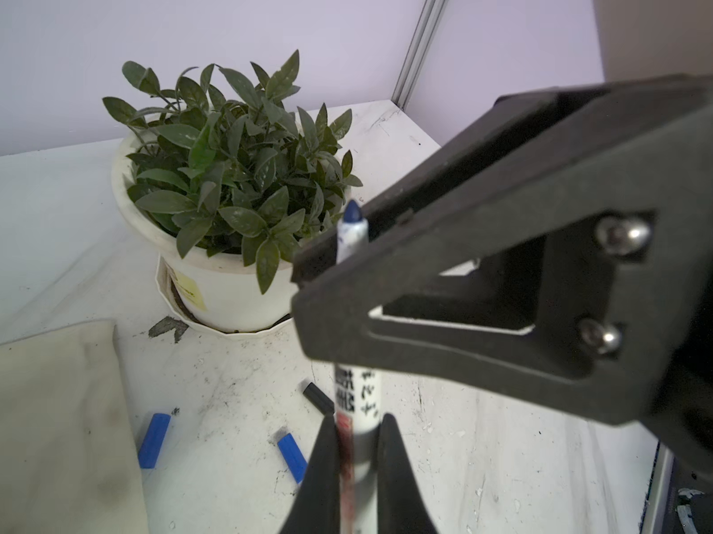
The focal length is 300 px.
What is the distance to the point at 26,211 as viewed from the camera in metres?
0.31

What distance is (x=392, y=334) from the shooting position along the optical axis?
0.07 meters

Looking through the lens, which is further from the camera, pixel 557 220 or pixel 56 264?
pixel 56 264

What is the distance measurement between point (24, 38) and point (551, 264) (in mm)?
491

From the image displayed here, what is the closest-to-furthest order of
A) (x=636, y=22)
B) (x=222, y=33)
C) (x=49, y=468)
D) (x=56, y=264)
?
(x=636, y=22), (x=49, y=468), (x=56, y=264), (x=222, y=33)

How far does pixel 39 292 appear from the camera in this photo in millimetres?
274

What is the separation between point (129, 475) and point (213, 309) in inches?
4.61

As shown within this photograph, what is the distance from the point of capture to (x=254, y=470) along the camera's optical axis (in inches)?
9.74

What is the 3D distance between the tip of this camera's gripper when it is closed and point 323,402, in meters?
0.20

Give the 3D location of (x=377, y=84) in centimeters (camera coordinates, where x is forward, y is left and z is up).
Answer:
(66.1, -4.6, 37.9)

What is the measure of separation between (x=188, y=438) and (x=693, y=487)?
0.54m

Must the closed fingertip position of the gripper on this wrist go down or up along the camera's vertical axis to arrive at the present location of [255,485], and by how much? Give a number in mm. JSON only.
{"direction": "down", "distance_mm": 113}

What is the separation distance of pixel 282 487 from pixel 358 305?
25.0cm

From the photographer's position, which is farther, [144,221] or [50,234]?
[50,234]

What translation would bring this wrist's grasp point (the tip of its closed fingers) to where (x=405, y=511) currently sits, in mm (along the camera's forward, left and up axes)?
(-34, -9, 4)

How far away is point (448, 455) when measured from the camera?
0.30 m

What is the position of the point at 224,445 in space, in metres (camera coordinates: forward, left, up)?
(0.251, 0.108, -0.137)

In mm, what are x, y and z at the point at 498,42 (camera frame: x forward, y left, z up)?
(541, -259, 383)

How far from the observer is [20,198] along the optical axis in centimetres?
31.5

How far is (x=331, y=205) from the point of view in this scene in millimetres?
217

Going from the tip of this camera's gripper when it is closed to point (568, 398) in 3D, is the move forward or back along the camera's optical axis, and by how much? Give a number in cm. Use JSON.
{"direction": "back", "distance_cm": 2.8}

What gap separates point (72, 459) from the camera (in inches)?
8.26

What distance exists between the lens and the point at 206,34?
39.7cm

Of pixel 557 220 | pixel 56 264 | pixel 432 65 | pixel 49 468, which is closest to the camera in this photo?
pixel 557 220

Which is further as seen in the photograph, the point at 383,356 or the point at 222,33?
the point at 222,33

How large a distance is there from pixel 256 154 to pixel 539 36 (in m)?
0.56

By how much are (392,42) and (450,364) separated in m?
0.70
